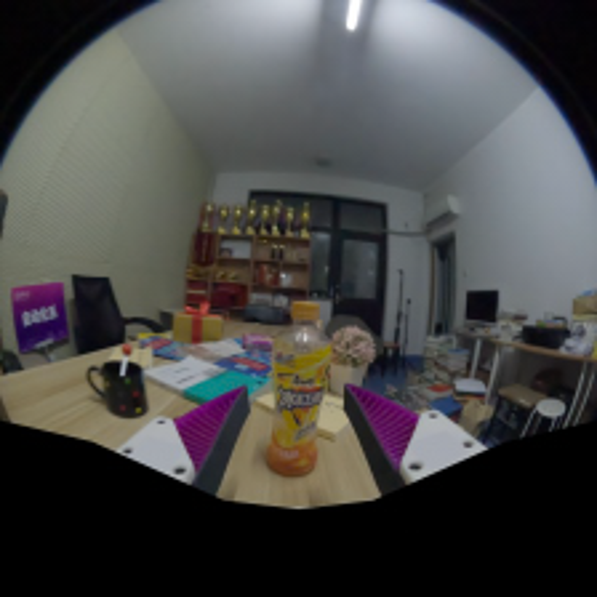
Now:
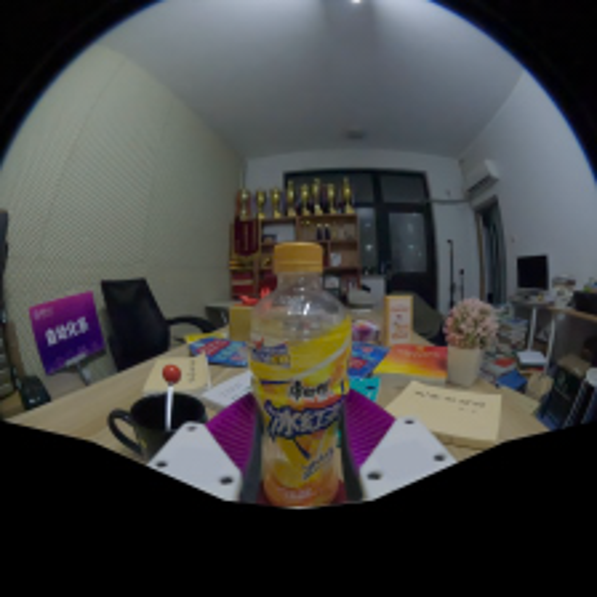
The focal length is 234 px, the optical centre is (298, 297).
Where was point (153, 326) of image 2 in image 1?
[112, 322]
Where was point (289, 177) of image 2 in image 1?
[253, 195]
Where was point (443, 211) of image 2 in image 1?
[398, 243]
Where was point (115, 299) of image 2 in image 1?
[83, 293]
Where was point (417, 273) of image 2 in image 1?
[364, 299]
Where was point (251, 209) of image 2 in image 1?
[213, 222]
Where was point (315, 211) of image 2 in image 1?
[273, 232]
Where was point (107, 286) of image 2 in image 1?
[77, 280]
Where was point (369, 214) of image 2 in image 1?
[324, 239]
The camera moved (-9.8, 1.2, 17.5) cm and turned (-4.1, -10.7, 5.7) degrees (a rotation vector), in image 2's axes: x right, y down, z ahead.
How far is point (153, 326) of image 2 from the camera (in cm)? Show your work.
In image 1: (112, 322)
Lens distortion: too large to triangulate
Estimated depth: about 134.1 cm
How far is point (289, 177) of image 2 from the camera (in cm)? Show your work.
In image 1: (253, 195)
Lens distortion: too large to triangulate
Estimated depth: about 342.9 cm
